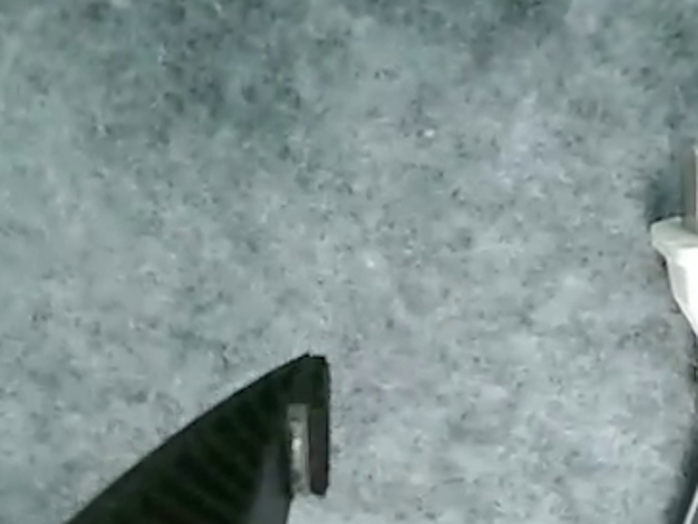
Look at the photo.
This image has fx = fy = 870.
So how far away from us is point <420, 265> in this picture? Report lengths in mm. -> The depth is 162 millimetres.
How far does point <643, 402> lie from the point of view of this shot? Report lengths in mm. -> Somewhere near 170 millimetres.
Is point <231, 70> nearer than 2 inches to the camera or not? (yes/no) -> No
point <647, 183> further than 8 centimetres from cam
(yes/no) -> Yes
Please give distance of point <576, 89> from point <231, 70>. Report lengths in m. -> Straight line: 0.06 metres.
